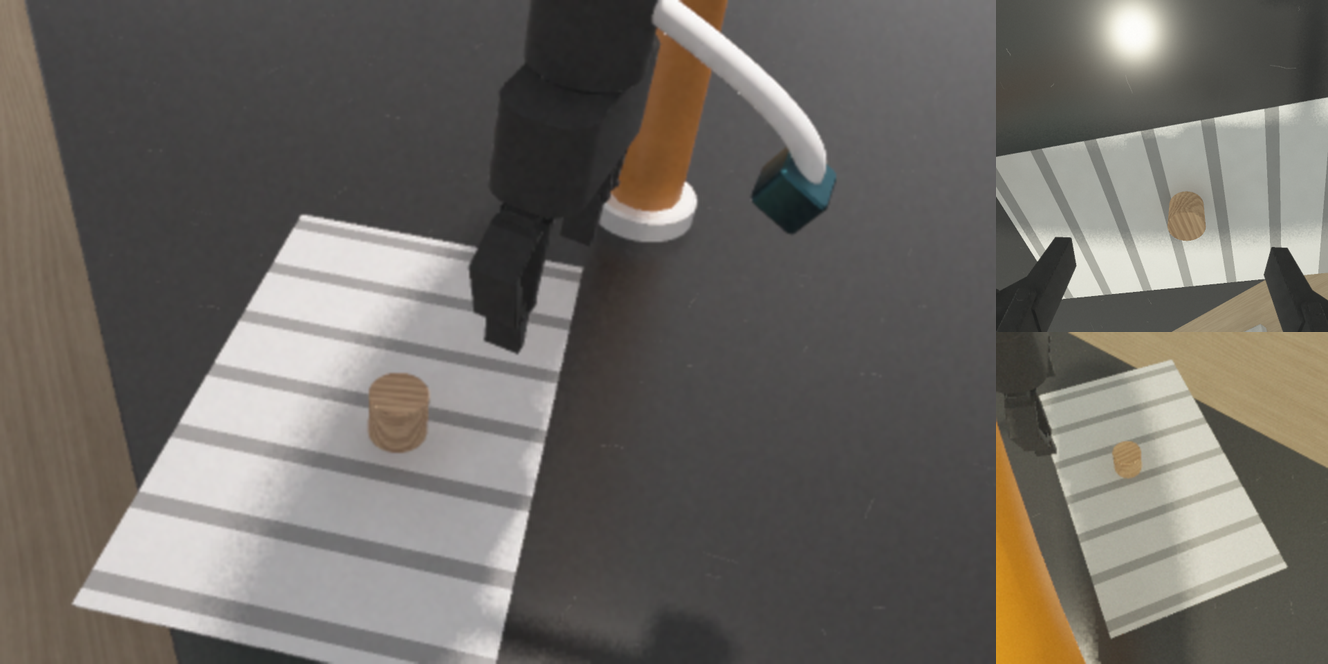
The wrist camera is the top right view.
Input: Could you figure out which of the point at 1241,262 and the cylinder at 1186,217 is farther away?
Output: The point at 1241,262.
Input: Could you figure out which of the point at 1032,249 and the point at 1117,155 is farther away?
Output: The point at 1032,249.
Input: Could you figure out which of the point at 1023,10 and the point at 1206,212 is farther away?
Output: The point at 1206,212.
